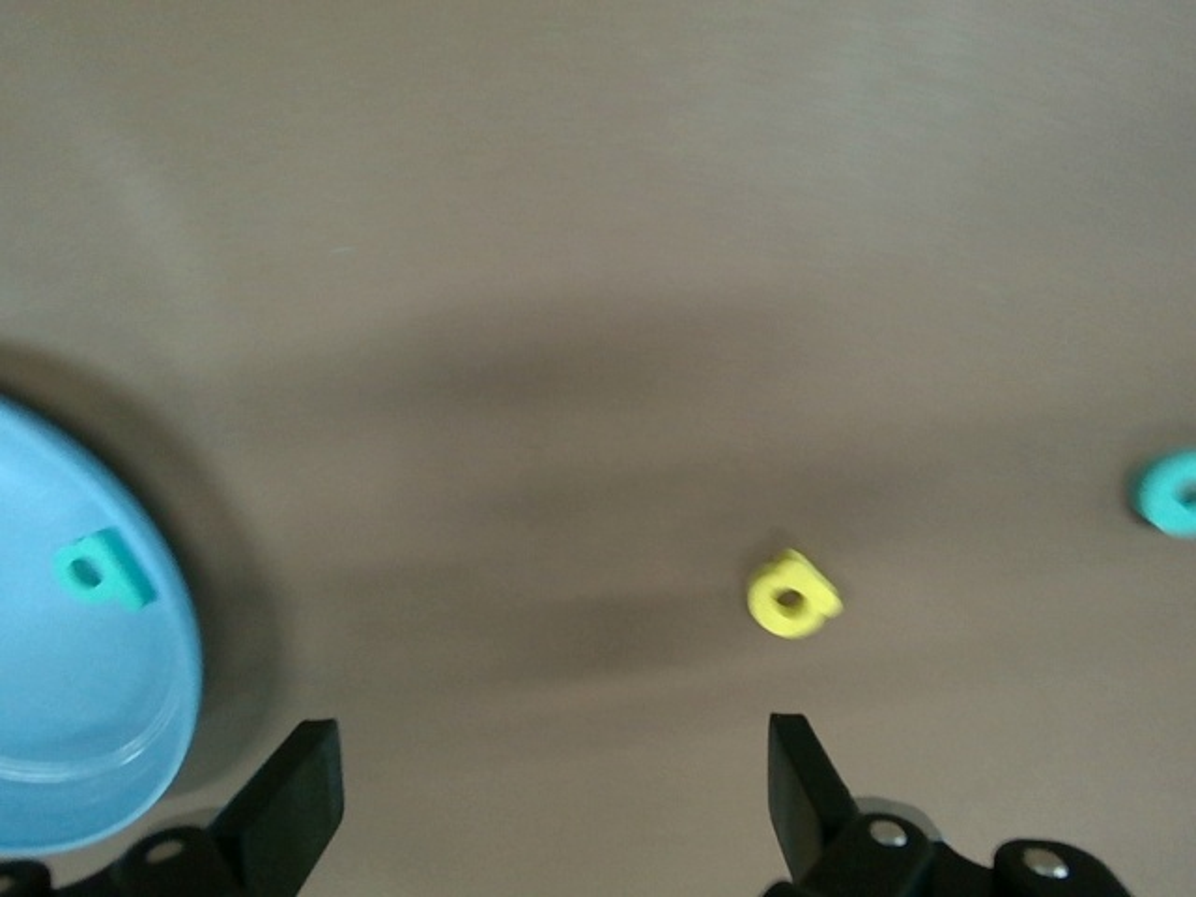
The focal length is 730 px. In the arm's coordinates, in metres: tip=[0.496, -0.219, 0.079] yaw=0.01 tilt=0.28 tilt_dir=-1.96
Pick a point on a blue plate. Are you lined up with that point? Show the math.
Blue plate: pixel (75, 750)
Going straight down, the gripper lands at: (600, 554)
Error right in the picture ≈ -0.214 m
Error up in the picture ≈ -0.090 m
Picture right, in the arm's axes = (cos(yaw), sin(yaw)) = (cos(0.01), sin(0.01)) = (1.000, 0.010)
Picture up, in the arm's axes = (-sin(yaw), cos(yaw)) = (-0.010, 1.000)
Move = error right · picture right + error up · picture up = -0.214 · (1.000, 0.010) + (-0.090) · (-0.010, 1.000) = (-0.213, -0.092) m
New position = tip + move = (0.496, -0.219) + (-0.213, -0.092) = (0.283, -0.311) m
Length of the move = √((-0.213)² + (-0.092)²) = 0.232 m
Lined up (within 0.02 m)? 0.232 ≥ 0.02, so no
